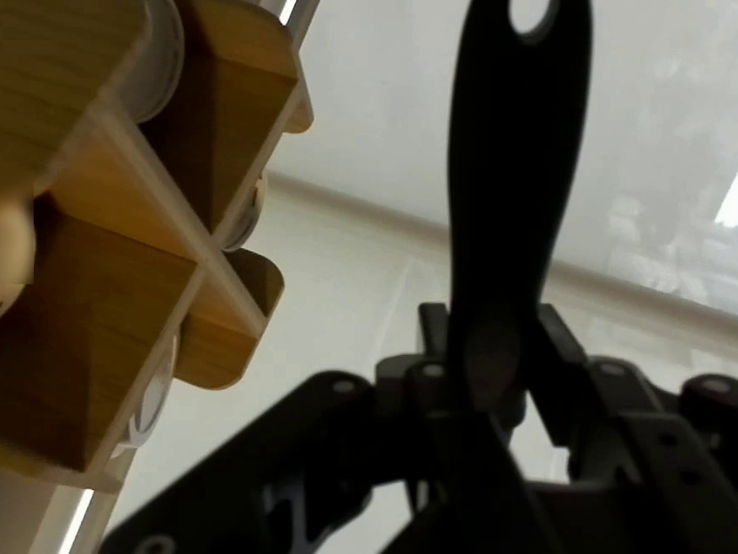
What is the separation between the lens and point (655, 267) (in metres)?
0.873

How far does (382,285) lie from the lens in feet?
3.026

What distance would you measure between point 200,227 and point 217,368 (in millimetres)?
136

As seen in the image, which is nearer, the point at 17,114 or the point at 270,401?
the point at 17,114

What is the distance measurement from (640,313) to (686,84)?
31.7 cm

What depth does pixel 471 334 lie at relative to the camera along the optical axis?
0.145 meters

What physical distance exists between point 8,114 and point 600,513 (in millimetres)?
193

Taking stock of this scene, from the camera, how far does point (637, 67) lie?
741 millimetres

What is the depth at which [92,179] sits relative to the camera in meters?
0.238

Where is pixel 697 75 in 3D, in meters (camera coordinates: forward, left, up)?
(0.728, -0.387, 0.238)

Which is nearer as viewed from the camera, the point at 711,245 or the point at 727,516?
the point at 727,516

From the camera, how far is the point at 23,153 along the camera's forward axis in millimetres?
182

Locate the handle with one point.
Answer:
(519,125)

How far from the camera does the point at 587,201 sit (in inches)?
33.34

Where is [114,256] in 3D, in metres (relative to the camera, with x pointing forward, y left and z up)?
(0.286, 0.118, 0.009)

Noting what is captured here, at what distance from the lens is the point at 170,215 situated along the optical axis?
250 millimetres

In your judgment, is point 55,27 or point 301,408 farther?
point 55,27

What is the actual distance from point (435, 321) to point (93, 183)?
16.0cm
